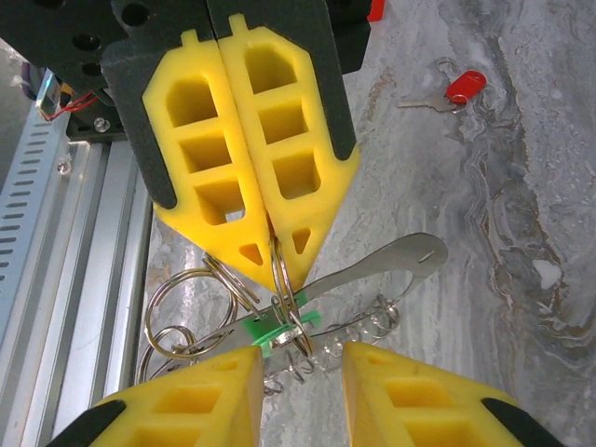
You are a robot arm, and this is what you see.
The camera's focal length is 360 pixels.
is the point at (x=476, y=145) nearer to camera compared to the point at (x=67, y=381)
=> No.
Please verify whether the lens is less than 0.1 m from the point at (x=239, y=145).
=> Yes.
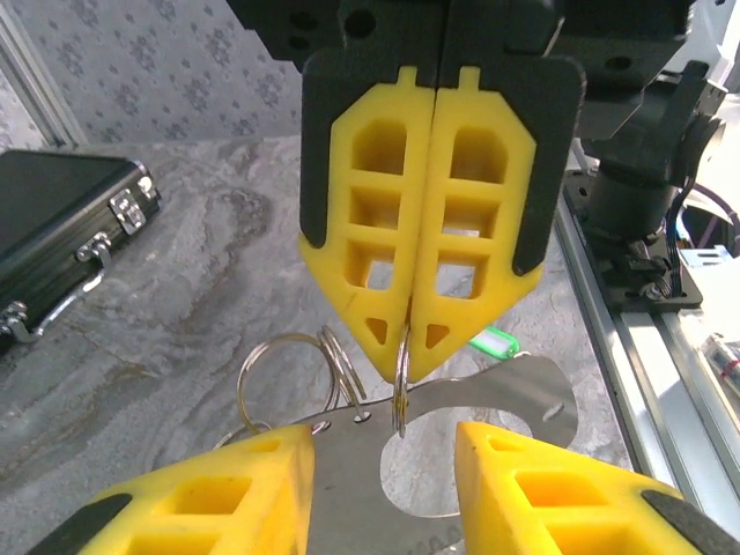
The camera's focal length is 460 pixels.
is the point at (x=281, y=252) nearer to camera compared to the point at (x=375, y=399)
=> No.
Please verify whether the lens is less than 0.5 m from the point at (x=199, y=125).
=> No.
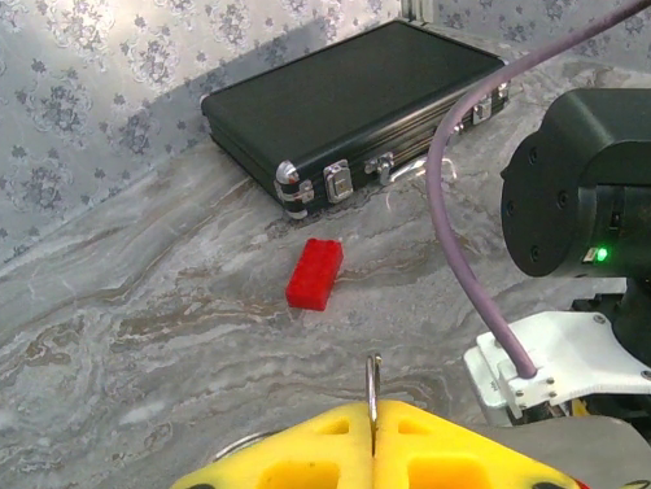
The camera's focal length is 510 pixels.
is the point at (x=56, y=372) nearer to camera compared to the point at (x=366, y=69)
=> Yes.
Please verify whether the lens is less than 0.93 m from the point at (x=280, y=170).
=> Yes.
